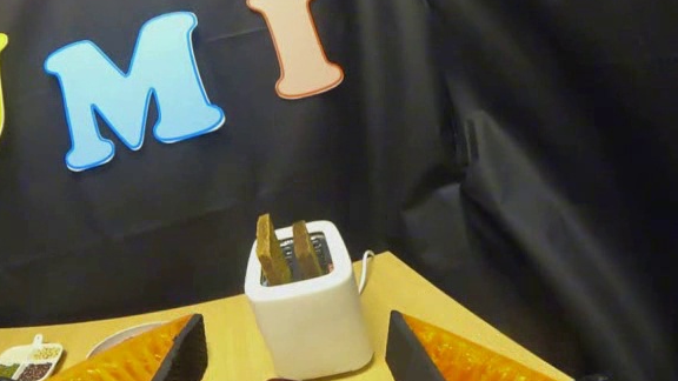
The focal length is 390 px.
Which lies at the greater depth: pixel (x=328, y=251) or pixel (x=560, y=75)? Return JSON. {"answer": "pixel (x=560, y=75)"}
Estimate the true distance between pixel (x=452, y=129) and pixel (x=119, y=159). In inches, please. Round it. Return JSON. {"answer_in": 29}
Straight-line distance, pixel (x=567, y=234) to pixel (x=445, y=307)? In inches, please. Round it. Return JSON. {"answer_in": 12}
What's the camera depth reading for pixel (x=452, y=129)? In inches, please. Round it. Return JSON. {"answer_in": 34}
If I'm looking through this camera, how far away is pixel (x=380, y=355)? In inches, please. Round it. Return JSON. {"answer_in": 18}
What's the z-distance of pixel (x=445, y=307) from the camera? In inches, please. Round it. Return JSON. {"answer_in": 20}
